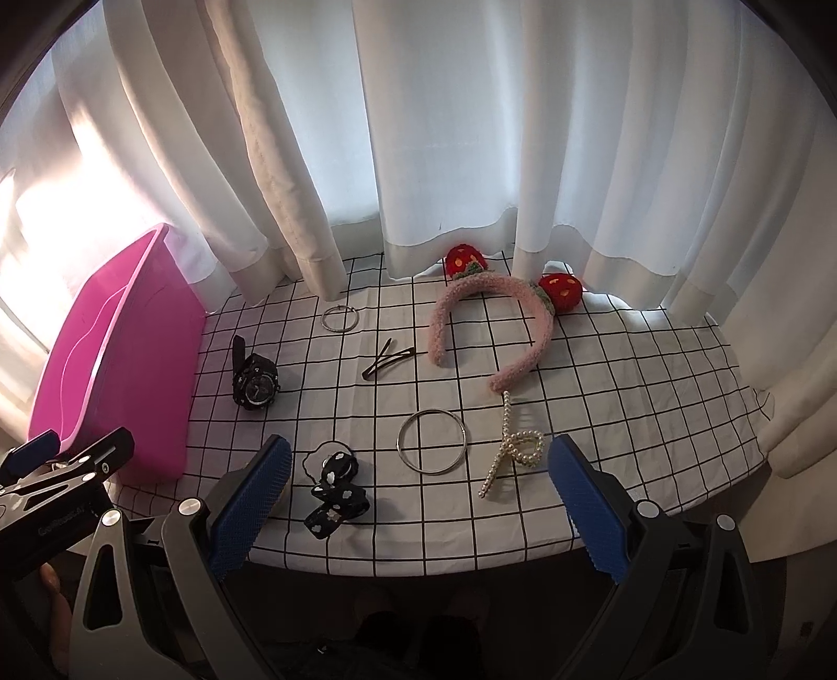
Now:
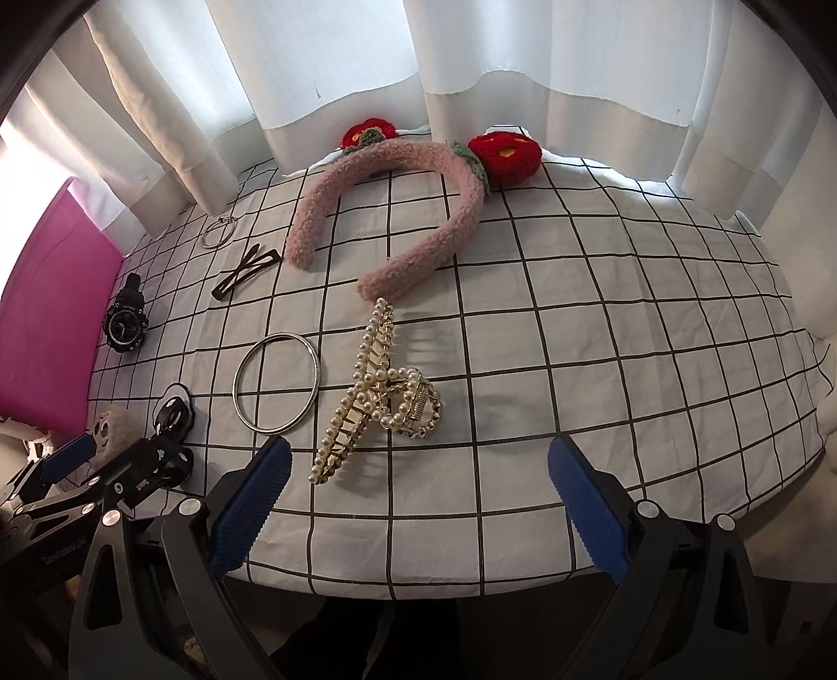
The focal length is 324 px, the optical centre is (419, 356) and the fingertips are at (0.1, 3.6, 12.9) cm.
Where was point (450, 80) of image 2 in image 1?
[537, 242]
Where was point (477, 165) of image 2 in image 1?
[549, 303]
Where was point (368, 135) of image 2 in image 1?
[473, 266]
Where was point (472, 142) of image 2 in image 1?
[542, 281]
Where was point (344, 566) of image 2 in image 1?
[498, 544]
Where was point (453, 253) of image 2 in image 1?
[537, 362]
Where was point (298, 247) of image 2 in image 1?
[440, 351]
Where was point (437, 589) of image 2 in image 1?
[550, 548]
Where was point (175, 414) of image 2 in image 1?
[347, 465]
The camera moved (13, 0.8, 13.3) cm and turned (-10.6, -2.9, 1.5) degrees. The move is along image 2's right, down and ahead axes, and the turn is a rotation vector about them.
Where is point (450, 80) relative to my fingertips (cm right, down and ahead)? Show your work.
Same point in image 1: (537, 242)
Lens distortion: too large to triangulate
Depth ≈ 18.7 cm
Right of the camera ≈ 2.5 cm
Down from the camera ≈ -22.0 cm
Offset = (right, down, depth) - fingertips = (2.5, -22.0, 18.7) - (0.1, 3.6, 12.9) = (2.4, -25.6, 5.8) cm
Between the fingers? no
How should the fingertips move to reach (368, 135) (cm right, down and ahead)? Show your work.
Same point in image 1: (473, 266)
Lens distortion: too large to triangulate
Depth ≈ 23.6 cm
Right of the camera ≈ -4.5 cm
Down from the camera ≈ -19.6 cm
Offset = (right, down, depth) - fingertips = (-4.5, -19.6, 23.6) - (0.1, 3.6, 12.9) = (-4.6, -23.2, 10.7) cm
Between the fingers? no
